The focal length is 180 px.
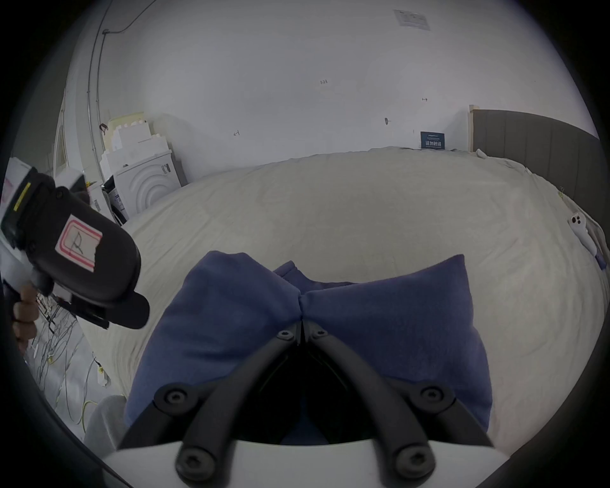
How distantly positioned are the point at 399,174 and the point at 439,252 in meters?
0.300

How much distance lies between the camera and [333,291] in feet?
0.426

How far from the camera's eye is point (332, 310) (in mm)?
117

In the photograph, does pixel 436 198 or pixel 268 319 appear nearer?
pixel 268 319

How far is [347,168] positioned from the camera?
497mm

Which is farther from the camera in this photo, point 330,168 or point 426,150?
point 426,150

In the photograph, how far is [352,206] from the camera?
281 millimetres

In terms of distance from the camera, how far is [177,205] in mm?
558

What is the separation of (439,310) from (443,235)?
0.424ft

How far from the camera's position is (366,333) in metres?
0.104

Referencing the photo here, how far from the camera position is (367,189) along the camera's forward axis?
33.3 centimetres

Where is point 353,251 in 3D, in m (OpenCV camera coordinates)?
(0.053, 0.008, 0.194)

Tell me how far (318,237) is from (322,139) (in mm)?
986

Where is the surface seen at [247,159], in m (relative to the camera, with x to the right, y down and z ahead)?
(-0.403, -0.597, 1.132)

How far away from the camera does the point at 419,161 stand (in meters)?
0.501

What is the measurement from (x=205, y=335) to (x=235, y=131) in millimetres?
1311

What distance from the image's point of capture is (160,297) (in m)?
0.177

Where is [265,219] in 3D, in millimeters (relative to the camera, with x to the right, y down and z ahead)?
(-66, -42, 297)

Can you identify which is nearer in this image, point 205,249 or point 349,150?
point 205,249

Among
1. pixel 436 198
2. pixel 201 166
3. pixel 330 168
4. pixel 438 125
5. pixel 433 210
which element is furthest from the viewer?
pixel 201 166

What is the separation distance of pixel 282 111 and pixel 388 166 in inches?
32.66

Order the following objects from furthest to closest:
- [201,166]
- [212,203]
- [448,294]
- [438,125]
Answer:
[201,166]
[438,125]
[212,203]
[448,294]

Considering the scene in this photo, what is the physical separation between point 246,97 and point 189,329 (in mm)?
1312
